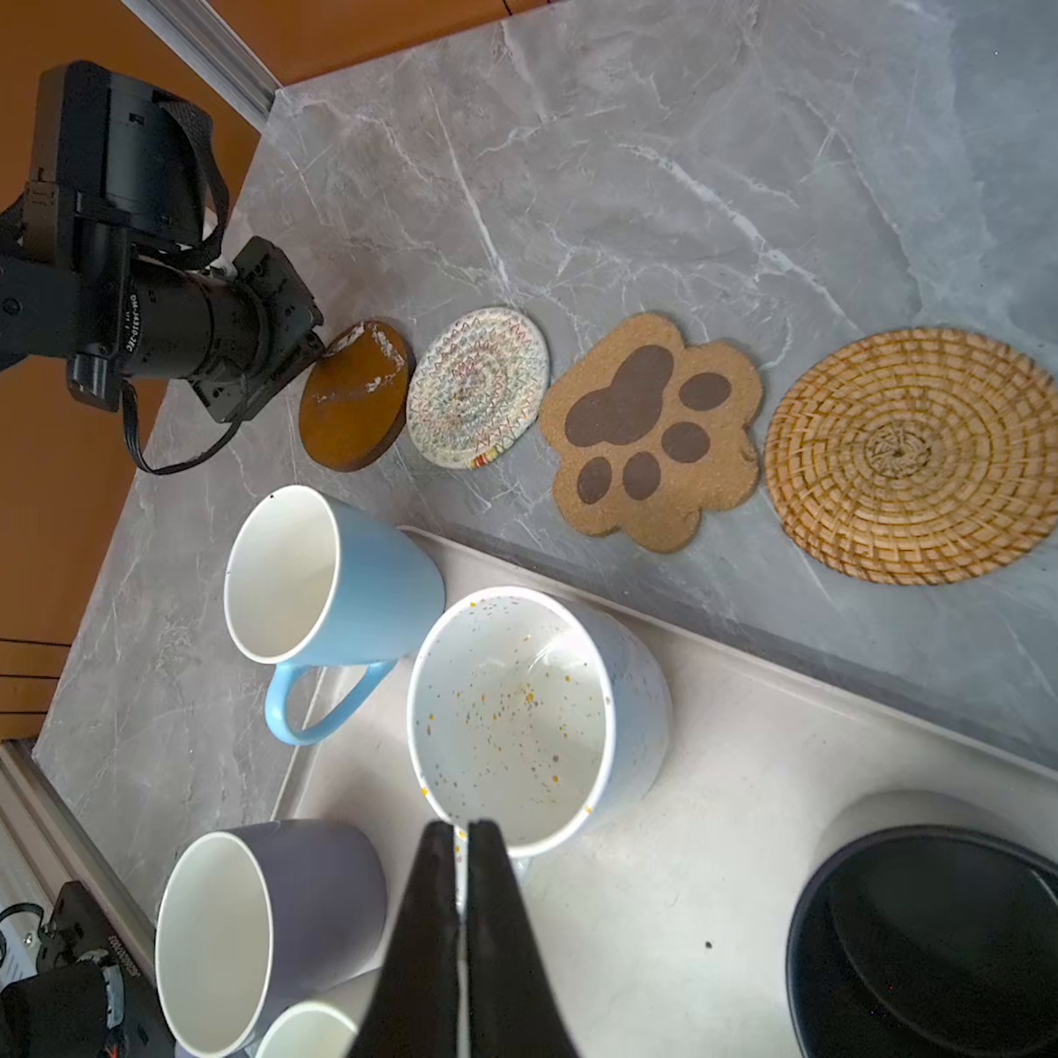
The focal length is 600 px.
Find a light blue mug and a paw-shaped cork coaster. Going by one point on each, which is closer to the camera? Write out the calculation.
Light blue mug: at (335, 589), depth ≈ 27.0 cm
Paw-shaped cork coaster: at (646, 413), depth ≈ 31.6 cm
Compare the depths: 27.0 < 31.6
Closer to the camera: light blue mug
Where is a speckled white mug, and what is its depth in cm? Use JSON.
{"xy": [540, 707], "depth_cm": 30.2}
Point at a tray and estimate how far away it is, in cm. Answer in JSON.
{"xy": [659, 905], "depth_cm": 26.1}
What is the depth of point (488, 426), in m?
0.372
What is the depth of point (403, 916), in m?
0.073
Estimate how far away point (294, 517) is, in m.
0.319
